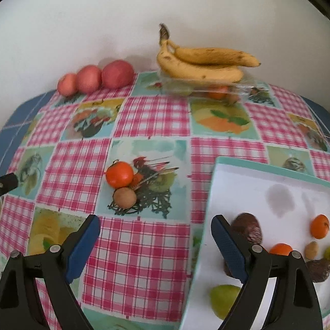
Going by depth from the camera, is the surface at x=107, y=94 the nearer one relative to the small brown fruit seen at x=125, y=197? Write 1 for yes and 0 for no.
0
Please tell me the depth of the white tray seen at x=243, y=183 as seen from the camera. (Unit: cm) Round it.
19 cm
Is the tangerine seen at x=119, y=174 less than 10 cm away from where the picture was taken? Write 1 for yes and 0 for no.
0
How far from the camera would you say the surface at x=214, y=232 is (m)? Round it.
0.10 m
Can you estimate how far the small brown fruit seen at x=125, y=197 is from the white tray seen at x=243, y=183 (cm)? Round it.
16 cm
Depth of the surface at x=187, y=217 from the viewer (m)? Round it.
0.18 m
